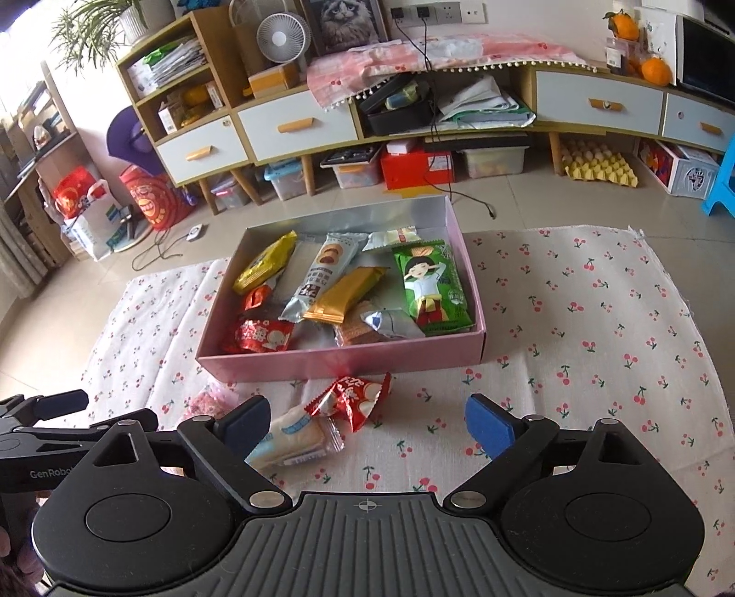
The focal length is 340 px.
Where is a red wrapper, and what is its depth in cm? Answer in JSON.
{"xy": [350, 398], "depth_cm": 24.3}
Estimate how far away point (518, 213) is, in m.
0.88
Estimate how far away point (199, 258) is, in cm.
110.8
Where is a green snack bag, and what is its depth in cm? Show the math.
Position in the image: (435, 297)
Edge pixels: (405, 294), (459, 280)
Size in pixels = sqrt((459 - 405)^2 + (294 - 280)^2) = 56 px
Physical size: about 4.7 cm
Distance = focal length * physical size / size in pixels = 340 * 4.7 / 56 = 28.5 cm
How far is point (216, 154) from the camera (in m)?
1.03
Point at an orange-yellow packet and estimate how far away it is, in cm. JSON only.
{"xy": [338, 299], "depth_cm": 30.5}
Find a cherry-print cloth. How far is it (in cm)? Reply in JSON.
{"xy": [593, 334], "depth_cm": 26.5}
